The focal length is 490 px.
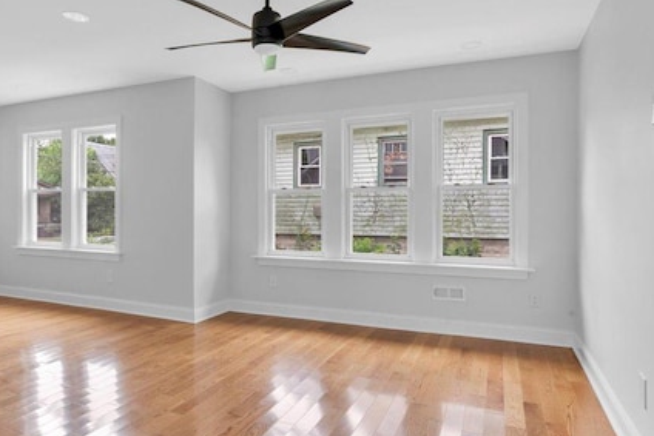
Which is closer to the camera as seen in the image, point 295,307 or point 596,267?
point 596,267

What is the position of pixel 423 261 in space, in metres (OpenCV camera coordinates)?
(0.95, 0.43, 4.95)

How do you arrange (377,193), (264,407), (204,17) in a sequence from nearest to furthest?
(264,407)
(204,17)
(377,193)

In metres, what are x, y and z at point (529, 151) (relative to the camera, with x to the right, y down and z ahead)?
(1.83, -0.60, 4.59)

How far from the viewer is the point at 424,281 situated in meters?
4.90

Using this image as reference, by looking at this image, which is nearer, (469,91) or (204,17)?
(204,17)

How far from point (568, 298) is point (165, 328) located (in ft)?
12.4

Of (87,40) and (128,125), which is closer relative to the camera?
(87,40)

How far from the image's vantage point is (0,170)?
6.37 m

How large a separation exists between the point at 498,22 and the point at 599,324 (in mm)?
2276

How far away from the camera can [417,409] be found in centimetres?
298

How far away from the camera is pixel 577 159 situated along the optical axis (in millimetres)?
4359

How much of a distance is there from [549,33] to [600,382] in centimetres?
263

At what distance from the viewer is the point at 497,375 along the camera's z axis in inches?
143

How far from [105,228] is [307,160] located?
2.64m

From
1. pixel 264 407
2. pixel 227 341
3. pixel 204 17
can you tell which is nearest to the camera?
pixel 264 407

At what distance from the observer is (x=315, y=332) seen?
15.6ft

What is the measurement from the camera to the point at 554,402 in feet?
10.4

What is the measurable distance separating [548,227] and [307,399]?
278 centimetres

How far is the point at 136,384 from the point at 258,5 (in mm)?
2710

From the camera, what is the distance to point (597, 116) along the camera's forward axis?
11.3 ft

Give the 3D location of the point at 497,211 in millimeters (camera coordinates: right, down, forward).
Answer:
(1608, -58, 4782)

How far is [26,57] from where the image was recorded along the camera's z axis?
431 centimetres
